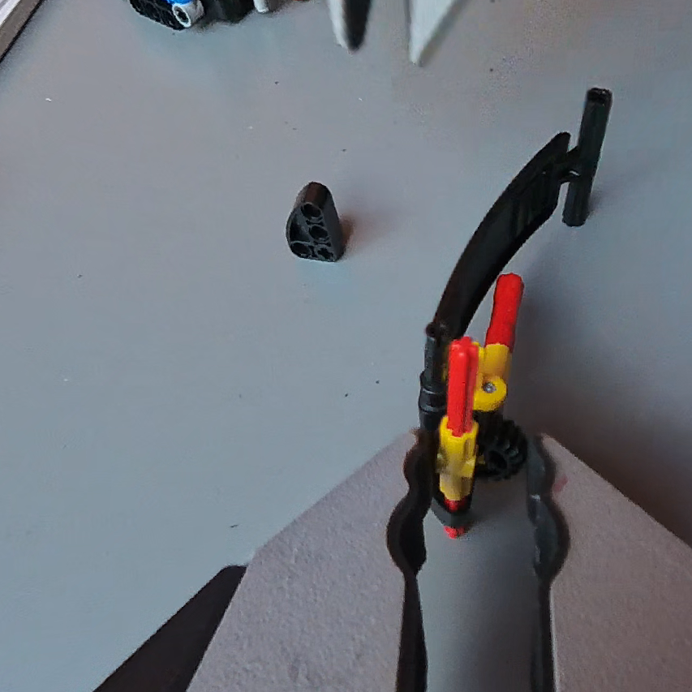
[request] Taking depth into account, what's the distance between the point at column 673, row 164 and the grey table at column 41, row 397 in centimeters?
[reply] 20.9 cm.
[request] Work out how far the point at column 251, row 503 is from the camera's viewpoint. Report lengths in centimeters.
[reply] 17.8 cm.
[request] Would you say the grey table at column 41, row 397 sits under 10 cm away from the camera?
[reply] No.
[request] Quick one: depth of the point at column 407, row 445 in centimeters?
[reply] 12.3 cm.
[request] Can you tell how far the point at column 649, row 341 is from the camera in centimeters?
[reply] 18.3 cm.
